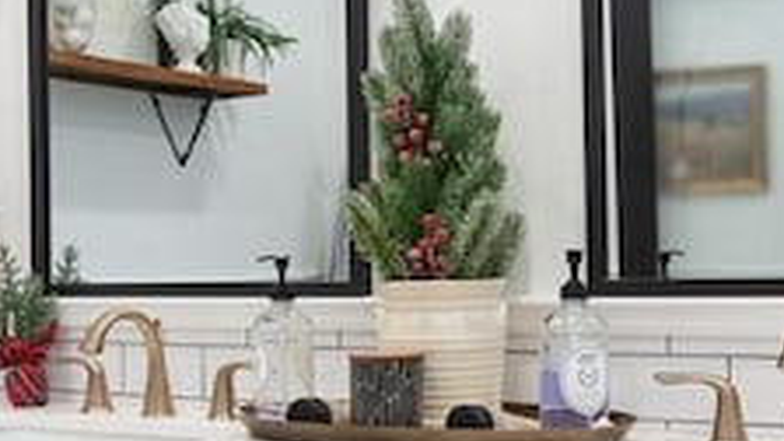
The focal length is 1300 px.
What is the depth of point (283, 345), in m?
1.71
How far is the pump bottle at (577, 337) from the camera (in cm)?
146.2
